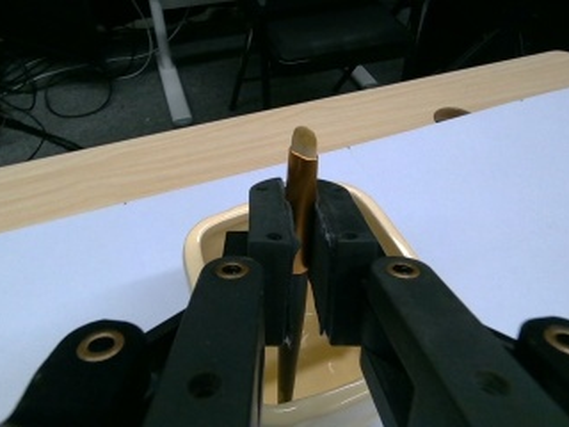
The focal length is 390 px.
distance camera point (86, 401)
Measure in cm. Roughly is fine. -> 5
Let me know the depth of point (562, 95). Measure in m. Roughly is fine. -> 0.42
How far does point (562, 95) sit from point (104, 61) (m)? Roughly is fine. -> 1.67
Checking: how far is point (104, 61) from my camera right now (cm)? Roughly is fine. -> 160
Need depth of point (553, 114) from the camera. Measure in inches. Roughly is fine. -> 16
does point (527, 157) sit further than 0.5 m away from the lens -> No.
